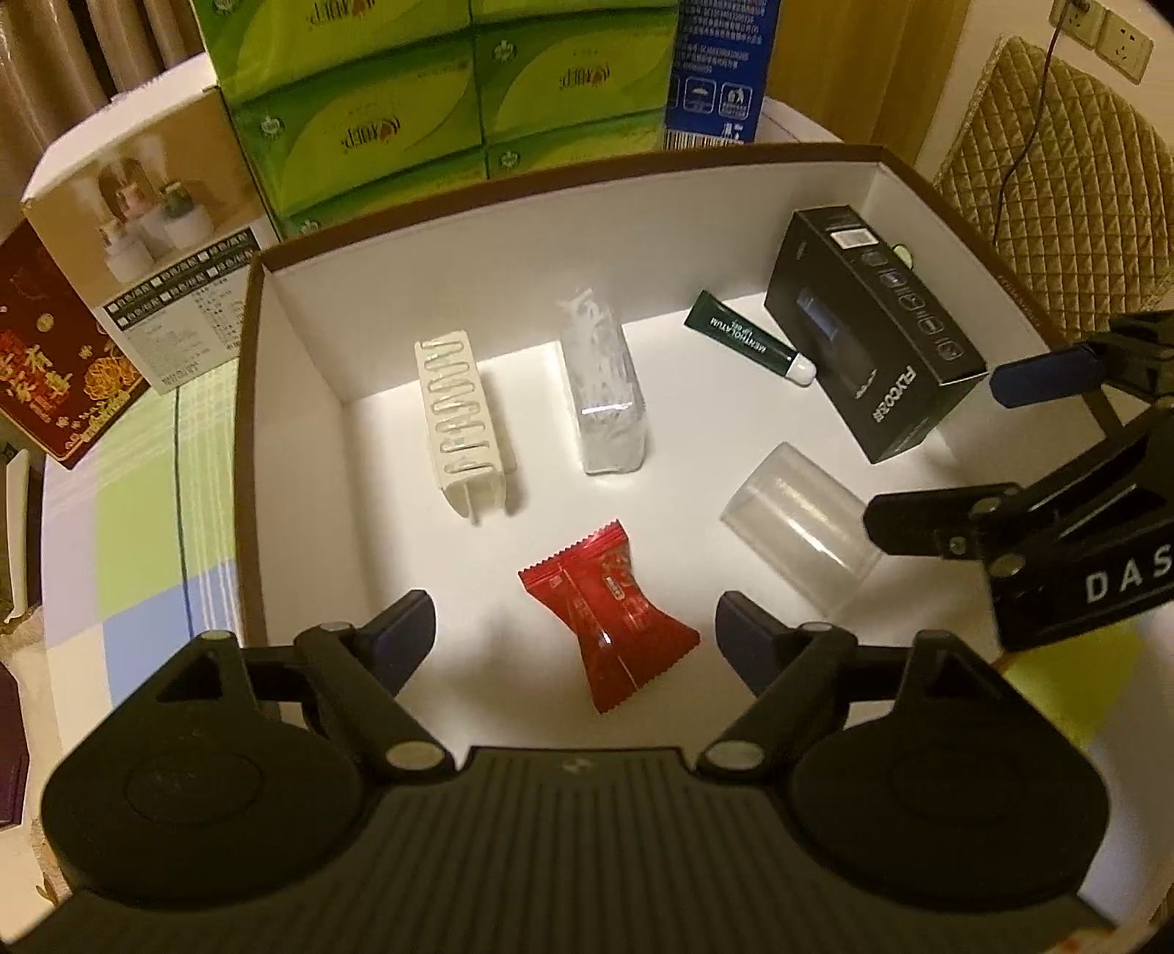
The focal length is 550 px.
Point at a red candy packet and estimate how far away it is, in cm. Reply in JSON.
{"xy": [608, 624], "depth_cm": 22.0}
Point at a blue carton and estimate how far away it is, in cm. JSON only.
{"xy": [720, 66], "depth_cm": 30.1}
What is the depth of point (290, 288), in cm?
21.5
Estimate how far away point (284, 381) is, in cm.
20.4
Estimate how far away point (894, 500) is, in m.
0.137
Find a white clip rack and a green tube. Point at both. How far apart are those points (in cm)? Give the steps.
White clip rack: at (461, 425), depth ≈ 23.7 cm
Green tube: at (748, 338), depth ≈ 29.9 cm
Gap across the image ≈ 16.0 cm
Depth gap = 29.9 − 23.7 = 6.2 cm
Distance = √(gap across the image² + depth gap²) = √(16.0² + 6.2²) = 17.2 cm
